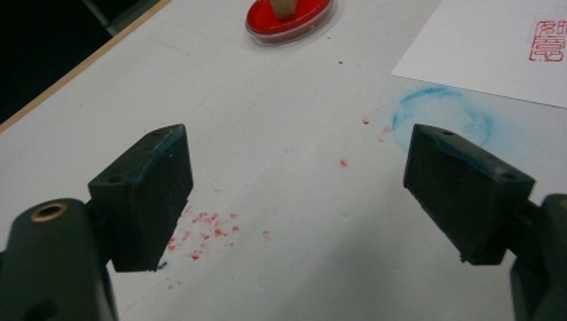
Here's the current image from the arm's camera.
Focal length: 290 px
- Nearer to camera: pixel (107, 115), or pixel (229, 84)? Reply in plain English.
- Pixel (229, 84), I think.
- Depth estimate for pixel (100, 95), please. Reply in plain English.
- 301 millimeters.
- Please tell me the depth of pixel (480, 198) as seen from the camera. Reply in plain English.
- 74 millimeters from the camera.
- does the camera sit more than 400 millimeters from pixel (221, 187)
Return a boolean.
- False
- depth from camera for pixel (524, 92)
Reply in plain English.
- Its depth is about 141 millimeters.
